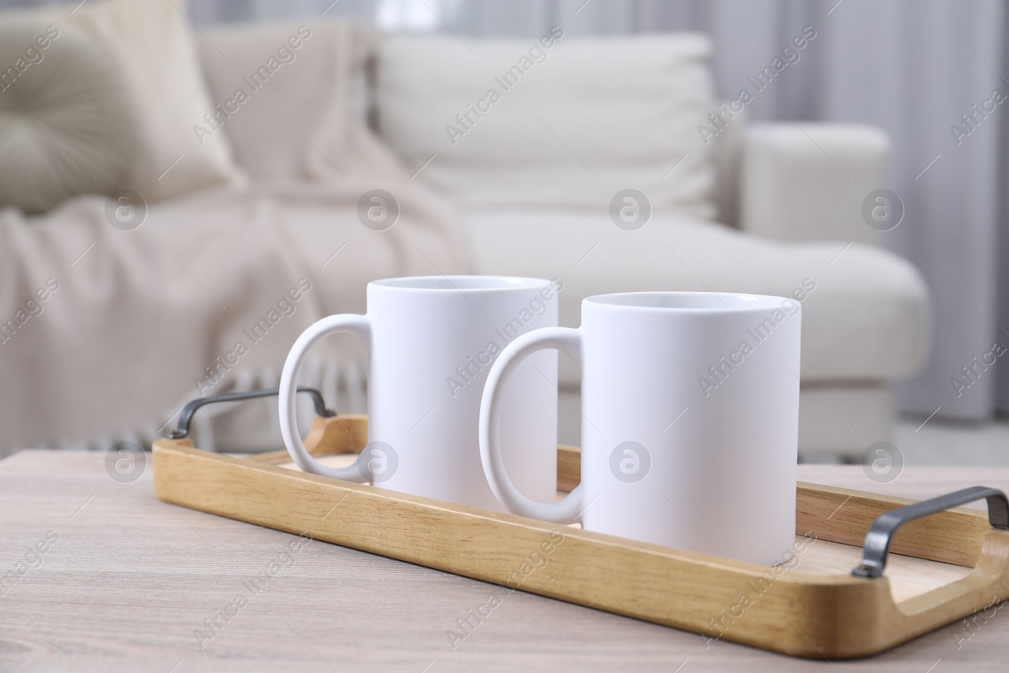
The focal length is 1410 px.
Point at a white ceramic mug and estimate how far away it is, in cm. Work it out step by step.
Position in the image: (674, 420)
Endpoints: (484, 393), (795, 441)
Size in pixels = √((795 − 484)² + (441 − 393)²) = 315 px
Real size ≈ 11.6 cm
Distance from the camera = focal length × real size / size in pixels = 1410 × 11.6 / 315 = 51.9 cm
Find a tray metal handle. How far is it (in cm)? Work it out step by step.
Position in the image: (233, 398)
Endpoints: (179, 415), (320, 395)
Size in pixels = √((320 − 179)² + (415 − 395)²) = 142 px
Real size ≈ 6.7 cm
Distance from the camera = focal length × real size / size in pixels = 1410 × 6.7 / 142 = 66.5 cm
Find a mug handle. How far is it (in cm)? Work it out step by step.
Position in the image: (492, 426)
Endpoints: (523, 335), (523, 514)
Size in pixels = 514 − 335 = 179 px
Real size ≈ 6.9 cm
Distance from the camera = focal length × real size / size in pixels = 1410 × 6.9 / 179 = 54.4 cm
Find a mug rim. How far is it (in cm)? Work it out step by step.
Position in the image: (686, 309)
Endpoints: (583, 301), (801, 303)
Size in pixels = √((801 − 583)² + (303 − 301)²) = 218 px
Real size ≈ 8.5 cm
Distance from the camera = focal length × real size / size in pixels = 1410 × 8.5 / 218 = 55.0 cm
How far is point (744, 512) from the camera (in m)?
0.520
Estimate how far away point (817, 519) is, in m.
0.578
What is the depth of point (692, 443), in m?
0.517
